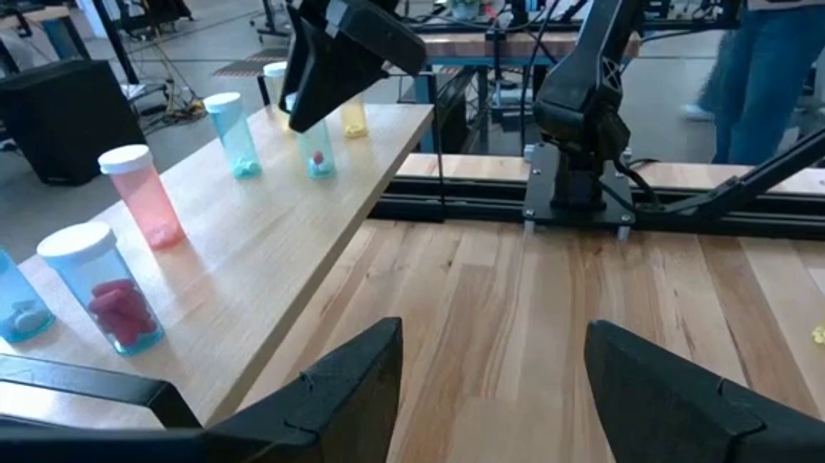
### From the gripper, is the white cap at (80, 242) toward the right or left edge of the image?
Left

### If the small yellow bottle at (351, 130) is your reference, is the white cap at (80, 242) up or down in this image?
Down

### Is the small yellow bottle positioned on the right of my jaws? (Y/N)
N

### Compared with the small yellow bottle, is the white cap at (80, 242) closer to the camera or farther from it?
Closer

